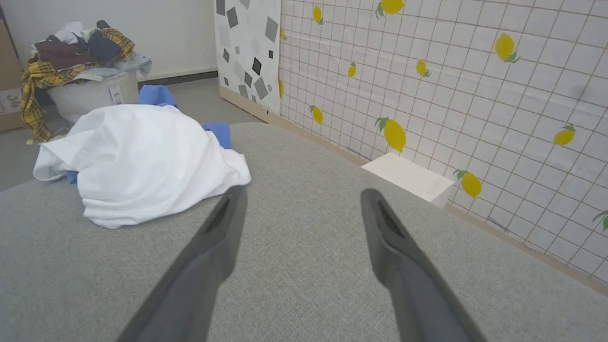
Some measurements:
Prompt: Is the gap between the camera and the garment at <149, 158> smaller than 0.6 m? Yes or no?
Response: Yes

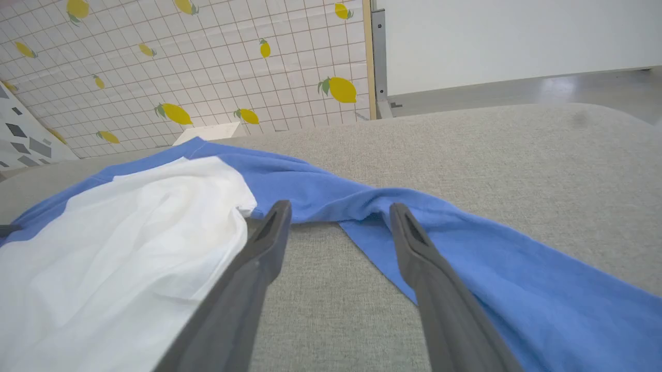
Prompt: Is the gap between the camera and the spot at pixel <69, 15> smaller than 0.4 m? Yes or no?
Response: No

